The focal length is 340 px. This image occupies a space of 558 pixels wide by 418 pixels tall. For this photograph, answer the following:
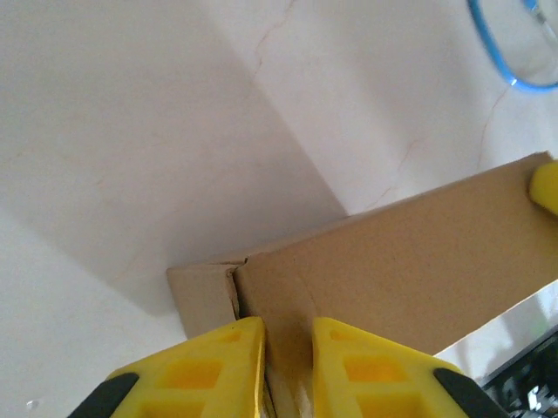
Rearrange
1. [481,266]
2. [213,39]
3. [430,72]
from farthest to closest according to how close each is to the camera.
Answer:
1. [430,72]
2. [213,39]
3. [481,266]

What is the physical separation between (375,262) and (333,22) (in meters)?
0.249

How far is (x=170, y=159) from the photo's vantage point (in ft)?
0.745

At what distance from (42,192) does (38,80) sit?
0.211 ft

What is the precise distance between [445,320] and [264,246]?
0.148 m

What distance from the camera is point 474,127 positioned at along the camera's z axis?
14.55 inches

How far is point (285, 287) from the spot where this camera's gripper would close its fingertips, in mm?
13

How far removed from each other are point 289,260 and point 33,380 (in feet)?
0.613

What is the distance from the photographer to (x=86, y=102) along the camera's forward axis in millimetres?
205

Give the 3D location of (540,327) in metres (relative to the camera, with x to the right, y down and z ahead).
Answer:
(0.323, 0.148, 0.420)

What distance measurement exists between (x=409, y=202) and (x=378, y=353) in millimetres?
66

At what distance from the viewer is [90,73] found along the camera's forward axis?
0.678 ft

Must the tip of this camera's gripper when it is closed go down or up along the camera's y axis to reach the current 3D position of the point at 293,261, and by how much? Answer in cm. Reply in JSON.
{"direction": "up", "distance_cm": 1.9}

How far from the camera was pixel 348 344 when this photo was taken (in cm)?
7.5

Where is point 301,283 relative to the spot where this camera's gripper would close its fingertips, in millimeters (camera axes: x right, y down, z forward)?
(5, -13, 6)

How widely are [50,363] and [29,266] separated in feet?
0.189

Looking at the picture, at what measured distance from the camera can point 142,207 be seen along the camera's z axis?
21.9 centimetres

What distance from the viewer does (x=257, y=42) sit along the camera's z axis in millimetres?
257

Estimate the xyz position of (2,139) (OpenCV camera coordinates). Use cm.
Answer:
(-15.3, -3.8, 18.7)

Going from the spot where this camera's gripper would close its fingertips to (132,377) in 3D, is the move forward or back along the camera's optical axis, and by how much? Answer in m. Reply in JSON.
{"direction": "back", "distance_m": 0.031}

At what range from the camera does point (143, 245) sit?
0.218 metres

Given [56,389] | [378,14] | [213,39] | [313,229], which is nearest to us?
[56,389]

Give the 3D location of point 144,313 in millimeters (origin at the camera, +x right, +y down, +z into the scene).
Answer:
(-86, 67, 218)

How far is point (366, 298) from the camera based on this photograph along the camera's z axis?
10.7cm

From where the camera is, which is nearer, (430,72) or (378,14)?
(378,14)

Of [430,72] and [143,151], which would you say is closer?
[143,151]

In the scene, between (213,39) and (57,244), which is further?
(213,39)
